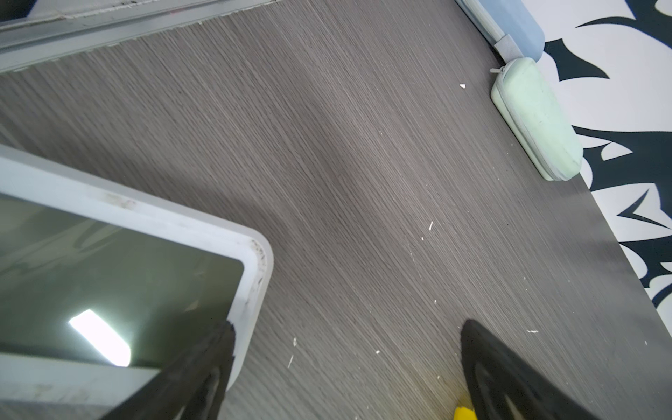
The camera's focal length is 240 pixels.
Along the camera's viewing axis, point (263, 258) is 114 millimeters out.
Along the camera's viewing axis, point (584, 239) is 391 millimeters out.
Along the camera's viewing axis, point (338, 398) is 160 millimeters out.
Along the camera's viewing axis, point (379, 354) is 181 millimeters out.
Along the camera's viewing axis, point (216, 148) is 159 millimeters out.
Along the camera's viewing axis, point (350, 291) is 180 millimeters out.
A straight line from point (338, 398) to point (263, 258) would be 116 millimeters long.
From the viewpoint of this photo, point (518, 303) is 273 millimeters away.
